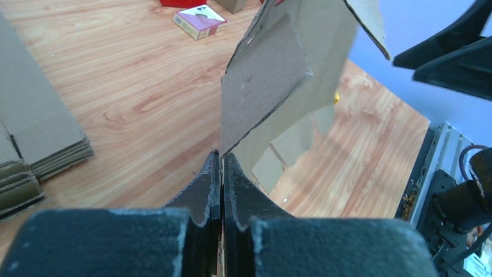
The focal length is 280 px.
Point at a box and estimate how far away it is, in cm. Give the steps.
Location: (198, 20)
Opposite edges: (186, 9), (215, 33)
Size in pixels = sqrt((215 - 186)^2 + (33 - 9)^2) = 38 px
Actual size: about 7.2 cm
Distance = focal length * actual size / size in pixels = 280 * 7.2 / 38 = 53.1 cm
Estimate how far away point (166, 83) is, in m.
0.43
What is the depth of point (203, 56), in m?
0.50
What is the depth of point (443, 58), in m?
0.26
